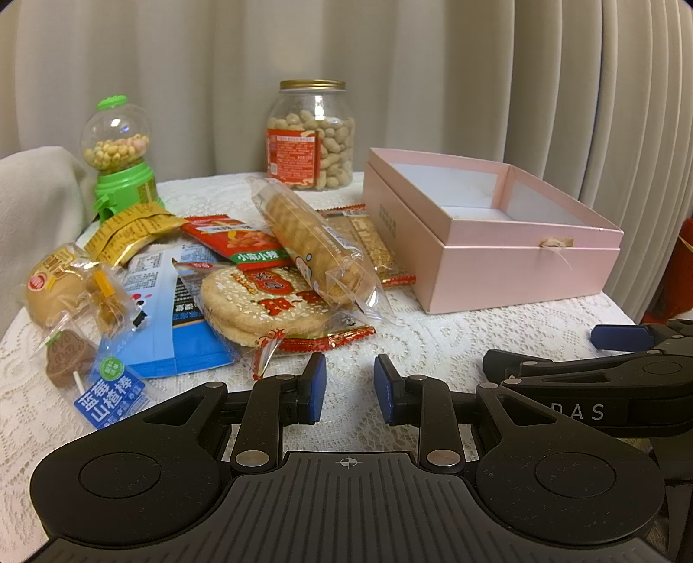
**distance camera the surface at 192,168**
17 in

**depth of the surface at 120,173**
10 in

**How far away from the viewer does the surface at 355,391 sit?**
6 in

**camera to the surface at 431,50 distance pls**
16 in

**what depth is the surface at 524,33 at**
13 in

